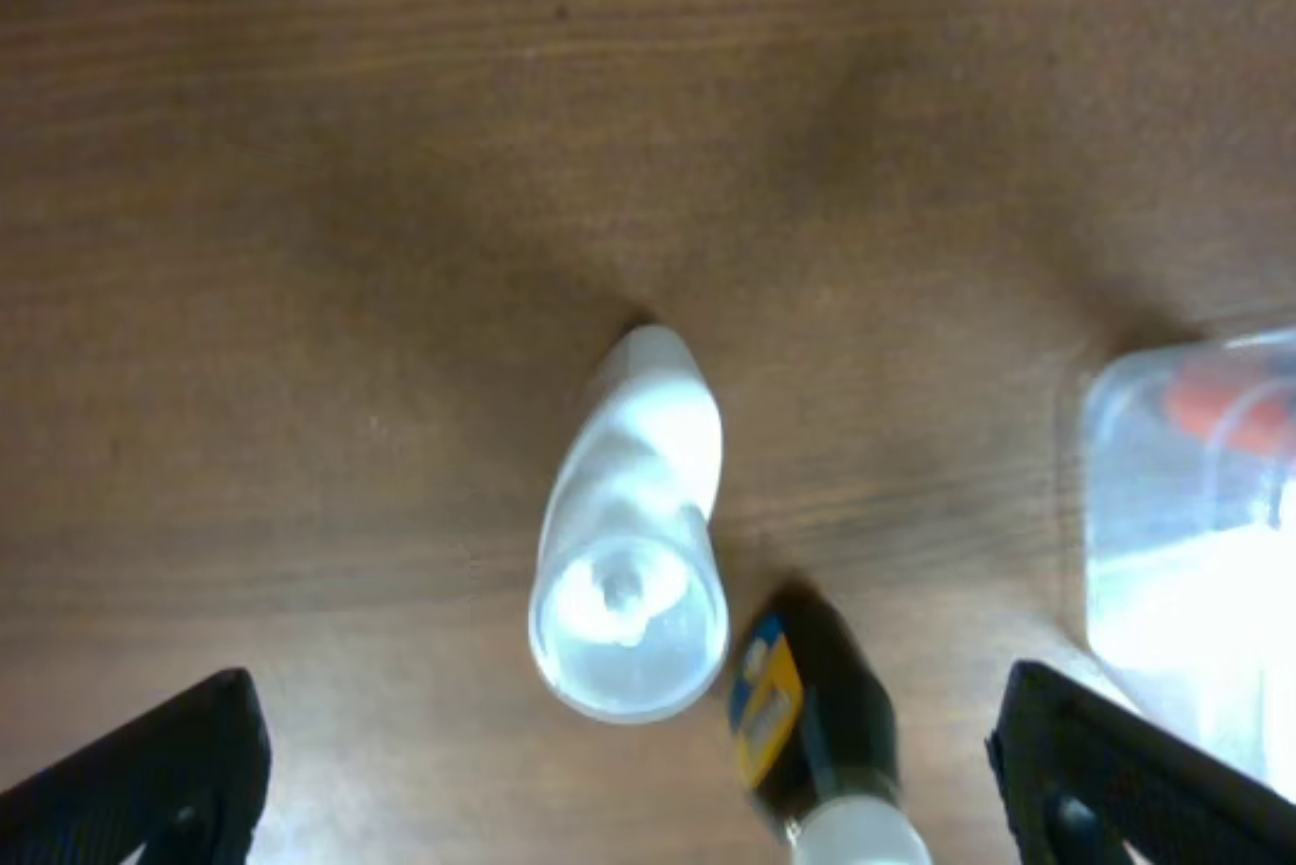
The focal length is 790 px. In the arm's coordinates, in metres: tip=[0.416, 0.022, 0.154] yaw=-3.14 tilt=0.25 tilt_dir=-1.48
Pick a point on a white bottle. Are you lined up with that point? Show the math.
White bottle: pixel (627, 612)
Where the gripper would land: (635, 632)
Gap right in the image ≈ -0.002 m
Gap up in the image ≈ 0.003 m
Image right, in the arm's axes = (cos(yaw), sin(yaw)) = (cos(-3.14), sin(-3.14)) = (-1.000, -0.002)
Image up, in the arm's axes = (-sin(yaw), cos(yaw)) = (0.002, -1.000)
Move = gap right · image right + gap up · image up = -0.002 · (-1.000, -0.002) + 0.003 · (0.002, -1.000) = (0.002, -0.003) m
New position = tip + move = (0.416, 0.022) + (0.002, -0.003) = (0.418, 0.019) m
Distance to move = √(0.002² + (-0.003)²) = 0.004 m
Lined up (within 0.02 m)? 0.004 < 0.02, so yes
